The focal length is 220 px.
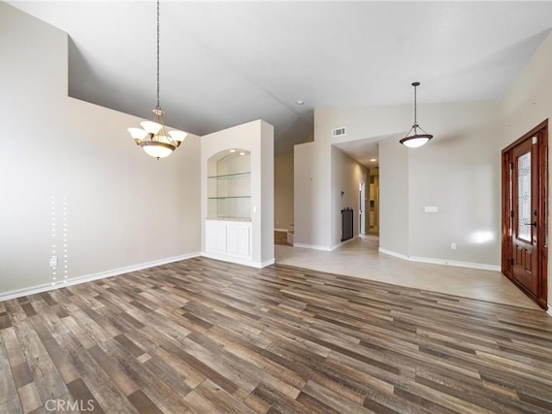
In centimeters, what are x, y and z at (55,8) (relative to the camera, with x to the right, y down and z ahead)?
(-304, -274, 295)

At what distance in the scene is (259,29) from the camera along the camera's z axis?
315 cm

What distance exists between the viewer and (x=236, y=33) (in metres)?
3.28

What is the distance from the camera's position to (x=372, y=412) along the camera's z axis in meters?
1.33

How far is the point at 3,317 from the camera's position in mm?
2386

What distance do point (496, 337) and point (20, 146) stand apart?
19.8ft

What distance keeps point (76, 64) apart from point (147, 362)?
4.99 meters

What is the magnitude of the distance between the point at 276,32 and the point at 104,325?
14.0 ft

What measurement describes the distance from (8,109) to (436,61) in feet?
19.8

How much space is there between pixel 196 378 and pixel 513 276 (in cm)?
496

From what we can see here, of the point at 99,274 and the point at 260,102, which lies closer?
the point at 99,274

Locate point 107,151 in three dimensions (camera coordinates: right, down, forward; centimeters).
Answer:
(-292, -95, 373)

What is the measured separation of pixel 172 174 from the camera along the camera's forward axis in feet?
15.4

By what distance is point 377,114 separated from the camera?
521cm

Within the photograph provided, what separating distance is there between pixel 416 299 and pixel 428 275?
1252mm

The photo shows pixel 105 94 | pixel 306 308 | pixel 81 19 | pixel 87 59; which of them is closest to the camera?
pixel 306 308

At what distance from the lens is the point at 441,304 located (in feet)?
9.13

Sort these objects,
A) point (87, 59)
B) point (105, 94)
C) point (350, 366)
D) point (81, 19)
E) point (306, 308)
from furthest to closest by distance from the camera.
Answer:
point (105, 94)
point (87, 59)
point (81, 19)
point (306, 308)
point (350, 366)

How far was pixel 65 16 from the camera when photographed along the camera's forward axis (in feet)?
10.1

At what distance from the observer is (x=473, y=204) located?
439 cm

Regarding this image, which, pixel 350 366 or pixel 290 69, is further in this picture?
pixel 290 69

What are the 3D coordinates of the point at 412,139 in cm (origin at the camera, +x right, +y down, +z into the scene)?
(243, -121, 395)
